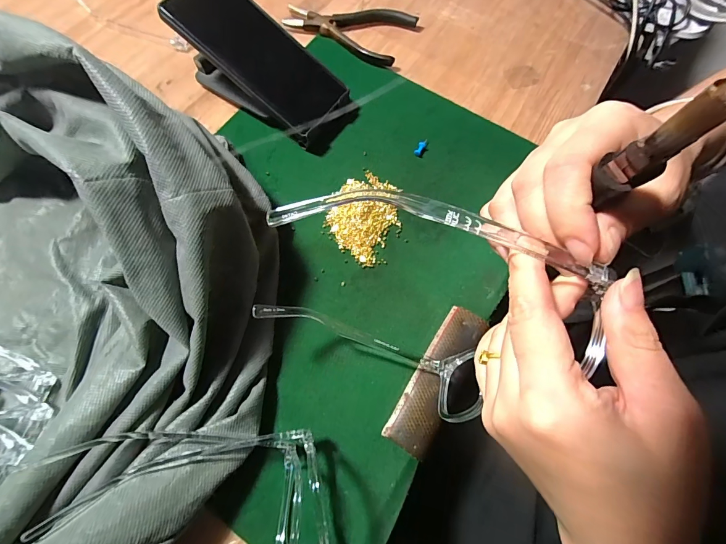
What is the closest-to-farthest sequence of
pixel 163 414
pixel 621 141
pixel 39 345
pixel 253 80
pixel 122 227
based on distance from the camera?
pixel 621 141 < pixel 122 227 < pixel 163 414 < pixel 39 345 < pixel 253 80

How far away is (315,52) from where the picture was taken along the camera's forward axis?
39.8cm

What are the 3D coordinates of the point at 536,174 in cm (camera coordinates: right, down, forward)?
(7.6, -4.3, 15.1)

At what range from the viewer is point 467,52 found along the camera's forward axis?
0.40 meters

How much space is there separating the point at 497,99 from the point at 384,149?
14.2 cm

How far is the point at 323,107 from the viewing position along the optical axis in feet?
1.10

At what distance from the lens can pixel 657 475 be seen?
11.5 centimetres

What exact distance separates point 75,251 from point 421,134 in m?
0.33

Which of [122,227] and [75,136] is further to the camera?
[75,136]

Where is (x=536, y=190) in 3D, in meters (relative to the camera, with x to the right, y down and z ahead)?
(0.075, -0.035, 0.151)

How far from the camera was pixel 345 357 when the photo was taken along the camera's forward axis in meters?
0.28

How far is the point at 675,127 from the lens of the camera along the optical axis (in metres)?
0.10

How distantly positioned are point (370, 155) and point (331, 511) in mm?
302

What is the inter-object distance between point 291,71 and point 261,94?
40 mm

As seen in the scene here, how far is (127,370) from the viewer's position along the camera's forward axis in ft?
0.73

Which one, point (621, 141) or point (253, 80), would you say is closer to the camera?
point (621, 141)

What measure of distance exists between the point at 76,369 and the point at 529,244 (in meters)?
0.32

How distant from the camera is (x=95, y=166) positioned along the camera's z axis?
0.19 meters

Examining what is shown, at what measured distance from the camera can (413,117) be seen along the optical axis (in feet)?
1.20

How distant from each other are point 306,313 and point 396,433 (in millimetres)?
111

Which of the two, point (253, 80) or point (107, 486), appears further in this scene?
point (253, 80)

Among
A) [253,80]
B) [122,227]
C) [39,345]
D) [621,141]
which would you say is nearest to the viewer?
[621,141]

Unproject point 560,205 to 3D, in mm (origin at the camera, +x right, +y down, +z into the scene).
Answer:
(78, -26, 137)
